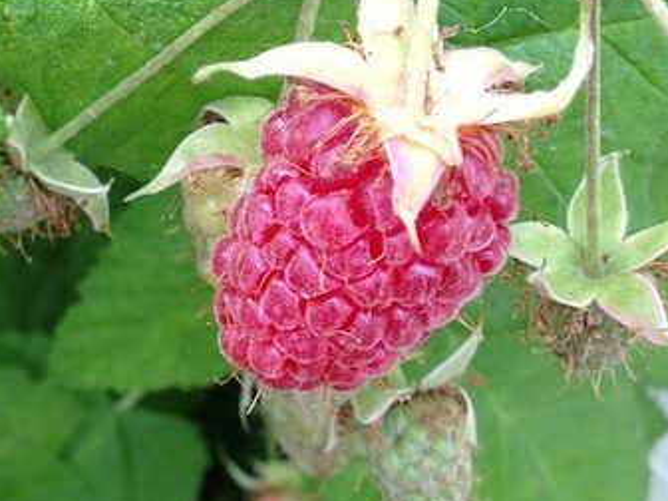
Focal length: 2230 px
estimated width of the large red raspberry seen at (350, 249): 0.7 inches.
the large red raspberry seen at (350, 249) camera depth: 6.3 inches.
